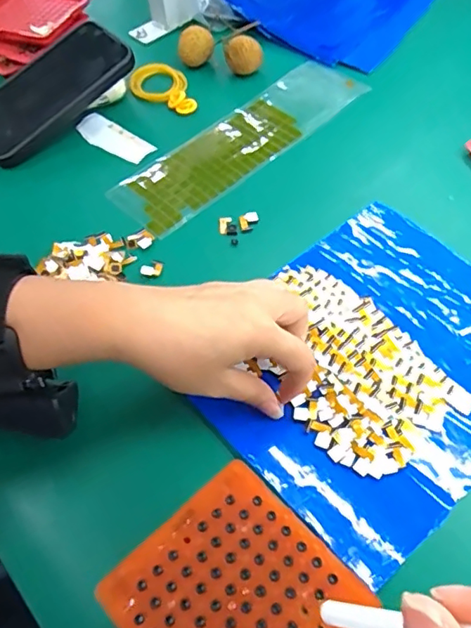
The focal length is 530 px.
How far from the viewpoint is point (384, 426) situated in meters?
0.331

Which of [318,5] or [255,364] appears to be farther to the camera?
[318,5]

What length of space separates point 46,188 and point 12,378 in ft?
0.800

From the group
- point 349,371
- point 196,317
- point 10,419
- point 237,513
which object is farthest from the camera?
point 349,371

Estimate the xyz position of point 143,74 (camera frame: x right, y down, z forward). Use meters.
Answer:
(-0.093, -0.241, 0.547)

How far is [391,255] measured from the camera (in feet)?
1.370

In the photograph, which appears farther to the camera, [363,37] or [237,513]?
[363,37]

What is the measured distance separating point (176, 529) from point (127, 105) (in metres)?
0.436

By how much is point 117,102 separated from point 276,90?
0.157 m

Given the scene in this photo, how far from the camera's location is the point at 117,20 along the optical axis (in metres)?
0.674

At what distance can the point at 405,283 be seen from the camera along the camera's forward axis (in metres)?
0.399

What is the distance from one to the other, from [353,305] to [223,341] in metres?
0.138

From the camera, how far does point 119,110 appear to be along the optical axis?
1.749 feet

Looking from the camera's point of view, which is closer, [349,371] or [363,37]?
[349,371]

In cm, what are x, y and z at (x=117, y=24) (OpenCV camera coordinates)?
(-14.6, -35.9, 67.5)

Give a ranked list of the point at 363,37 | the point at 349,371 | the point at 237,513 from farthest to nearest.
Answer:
the point at 363,37 > the point at 349,371 > the point at 237,513

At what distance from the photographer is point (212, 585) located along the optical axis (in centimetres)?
21.9

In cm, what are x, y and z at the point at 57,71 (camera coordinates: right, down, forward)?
(-16.4, -22.4, 50.2)

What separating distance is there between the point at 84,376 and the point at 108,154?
236 mm

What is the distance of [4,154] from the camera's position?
467 millimetres

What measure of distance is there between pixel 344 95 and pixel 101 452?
0.406 m

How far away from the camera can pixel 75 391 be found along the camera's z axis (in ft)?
1.079

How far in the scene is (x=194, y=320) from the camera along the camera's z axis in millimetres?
282
